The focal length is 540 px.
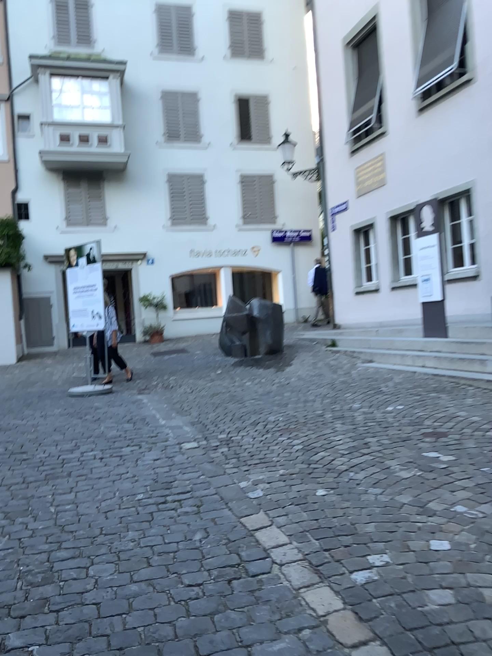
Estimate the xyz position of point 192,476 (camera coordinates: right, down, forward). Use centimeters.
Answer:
(-37, 110, 384)

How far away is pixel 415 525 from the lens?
282 centimetres

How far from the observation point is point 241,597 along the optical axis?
7.57 feet

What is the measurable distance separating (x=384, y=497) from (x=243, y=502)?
84 cm

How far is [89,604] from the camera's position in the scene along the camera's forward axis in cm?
230

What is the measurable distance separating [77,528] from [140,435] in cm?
191

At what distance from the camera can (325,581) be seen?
7.80ft

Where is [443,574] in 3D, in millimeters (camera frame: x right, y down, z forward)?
(859, 1097, 2359)

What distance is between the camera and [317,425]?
4910 millimetres

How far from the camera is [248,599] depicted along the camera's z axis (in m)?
2.29

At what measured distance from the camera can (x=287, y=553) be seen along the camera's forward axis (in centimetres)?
265

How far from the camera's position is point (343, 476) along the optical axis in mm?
3600

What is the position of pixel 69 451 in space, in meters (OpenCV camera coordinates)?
(-1.50, 1.11, 4.64)

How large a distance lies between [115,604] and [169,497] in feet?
3.91

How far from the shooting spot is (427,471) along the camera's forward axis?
11.6ft
